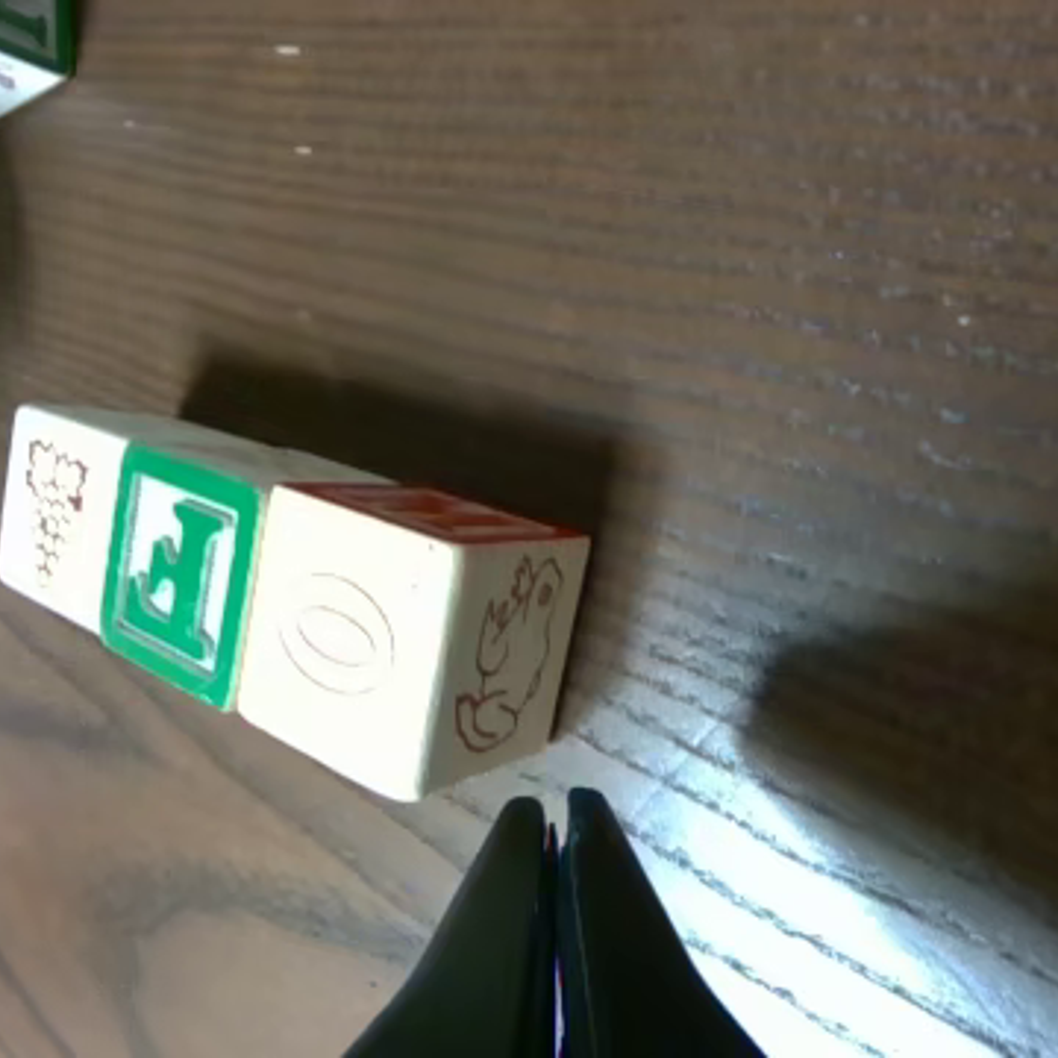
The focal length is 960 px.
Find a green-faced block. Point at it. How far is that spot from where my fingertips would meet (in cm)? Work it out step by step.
Where the fingertips would meet: pixel (536, 875), depth ≈ 9.5 cm
Green-faced block: pixel (177, 583), depth ≈ 12.4 cm
Ahead = object depth − fingertip depth = 12.4 − 9.5 = 2.9 cm
Right of the fingertips ≈ -4.7 cm
Down from the fingertips ≈ -2.7 cm
Total distance = √(ahead² + right² + down²) = √(2.9² + (-4.7)² + (-2.7)²) = 6.1 cm
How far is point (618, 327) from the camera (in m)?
0.123
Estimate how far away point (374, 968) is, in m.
0.148
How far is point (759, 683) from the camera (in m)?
0.113
